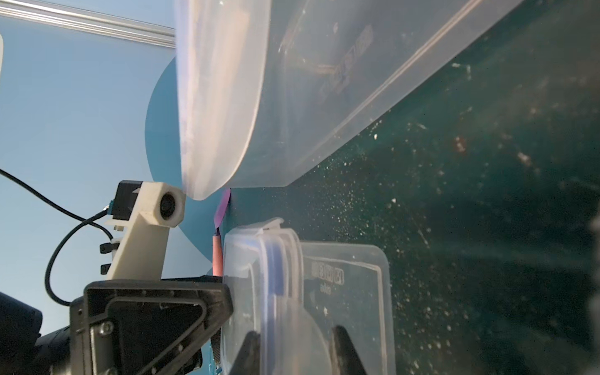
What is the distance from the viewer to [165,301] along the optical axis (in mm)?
184

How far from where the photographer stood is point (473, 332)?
8.5cm

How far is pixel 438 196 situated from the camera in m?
0.099

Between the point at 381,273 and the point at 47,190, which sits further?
the point at 47,190

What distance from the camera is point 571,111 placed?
2.62 inches

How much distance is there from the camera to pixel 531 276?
7.3 centimetres

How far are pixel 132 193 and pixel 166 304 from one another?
0.334 feet

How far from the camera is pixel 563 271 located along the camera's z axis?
2.63 inches

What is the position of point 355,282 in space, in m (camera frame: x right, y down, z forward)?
(0.027, 0.044, 0.140)

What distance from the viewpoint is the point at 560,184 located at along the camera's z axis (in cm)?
6.8

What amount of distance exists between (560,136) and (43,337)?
302 mm

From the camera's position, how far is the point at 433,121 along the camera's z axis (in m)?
0.102

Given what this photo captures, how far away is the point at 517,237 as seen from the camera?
76 millimetres

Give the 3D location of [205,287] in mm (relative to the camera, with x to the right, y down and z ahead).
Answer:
(-70, 68, 201)

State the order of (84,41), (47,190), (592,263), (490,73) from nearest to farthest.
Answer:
(592,263) → (490,73) → (47,190) → (84,41)

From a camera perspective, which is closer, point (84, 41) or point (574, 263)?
point (574, 263)

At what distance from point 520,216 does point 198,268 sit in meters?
0.696

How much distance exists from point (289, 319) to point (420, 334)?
48mm

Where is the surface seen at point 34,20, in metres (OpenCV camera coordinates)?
(-0.625, -0.365, 0.621)

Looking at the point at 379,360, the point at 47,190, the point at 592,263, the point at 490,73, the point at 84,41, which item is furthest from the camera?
the point at 84,41

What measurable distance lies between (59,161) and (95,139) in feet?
0.287

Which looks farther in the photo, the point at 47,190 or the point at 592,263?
the point at 47,190

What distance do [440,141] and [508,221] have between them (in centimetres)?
3.2
